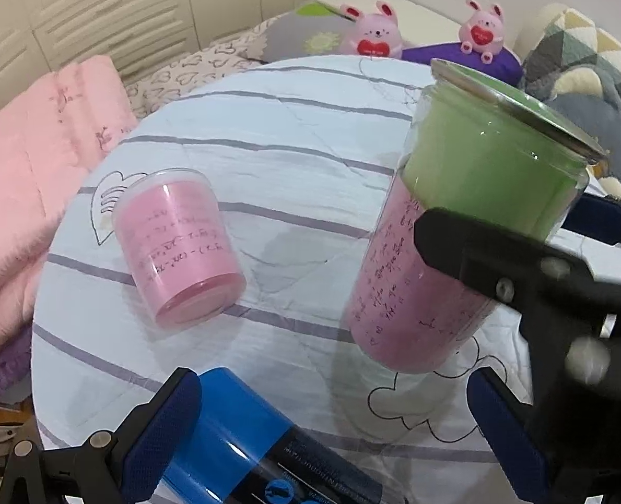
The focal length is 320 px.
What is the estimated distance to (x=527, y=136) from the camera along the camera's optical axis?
6.5 centimetres

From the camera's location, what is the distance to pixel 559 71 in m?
0.54

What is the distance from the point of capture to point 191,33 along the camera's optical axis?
4.501ft

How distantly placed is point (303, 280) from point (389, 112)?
0.18 m

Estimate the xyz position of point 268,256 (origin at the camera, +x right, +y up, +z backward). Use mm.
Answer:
(-26, -3, -198)

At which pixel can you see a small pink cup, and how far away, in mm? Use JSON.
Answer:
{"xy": [180, 247], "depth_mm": 145}

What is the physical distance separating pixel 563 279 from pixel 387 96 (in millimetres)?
277

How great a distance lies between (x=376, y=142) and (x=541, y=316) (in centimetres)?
22.3

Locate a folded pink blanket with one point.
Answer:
(9, 206)

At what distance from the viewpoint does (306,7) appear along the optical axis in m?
1.00

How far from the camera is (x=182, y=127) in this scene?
0.853 feet

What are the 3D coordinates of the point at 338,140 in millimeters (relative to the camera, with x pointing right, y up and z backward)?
(21, 89, -246)

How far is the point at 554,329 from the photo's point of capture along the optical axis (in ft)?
0.13

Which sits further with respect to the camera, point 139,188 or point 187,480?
point 139,188

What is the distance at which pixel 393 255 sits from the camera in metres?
0.12

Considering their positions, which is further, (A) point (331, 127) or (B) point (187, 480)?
(A) point (331, 127)

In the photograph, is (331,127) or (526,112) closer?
(526,112)

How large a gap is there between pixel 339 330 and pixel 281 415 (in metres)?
0.07

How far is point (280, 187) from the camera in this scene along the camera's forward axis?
22.4 centimetres
